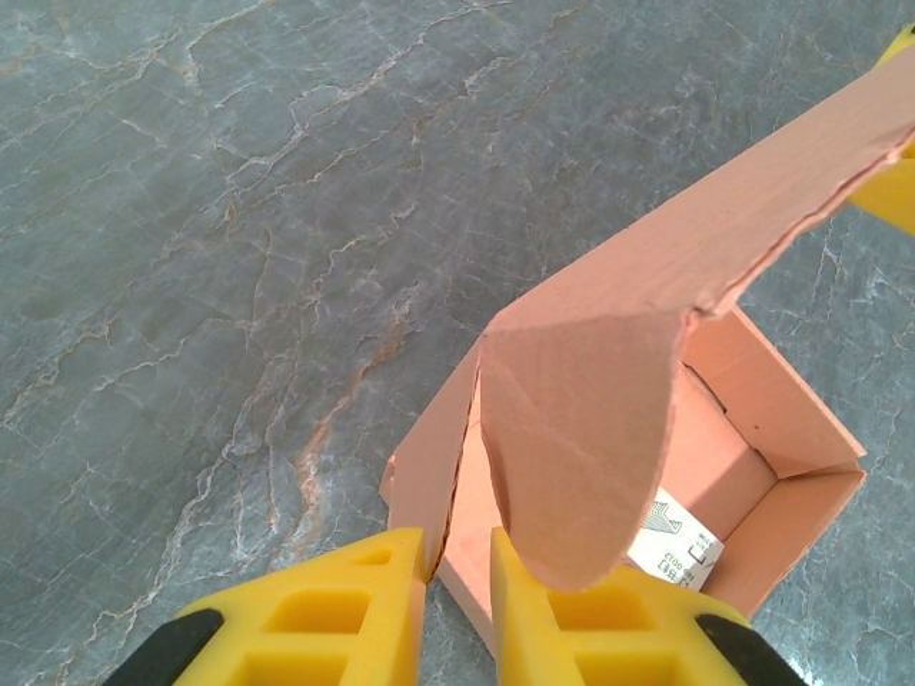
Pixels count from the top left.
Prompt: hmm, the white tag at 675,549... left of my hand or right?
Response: right

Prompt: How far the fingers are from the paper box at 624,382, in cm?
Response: 5.3cm

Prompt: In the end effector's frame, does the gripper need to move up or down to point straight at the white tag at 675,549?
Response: down

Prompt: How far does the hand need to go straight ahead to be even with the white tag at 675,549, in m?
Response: 0.084m

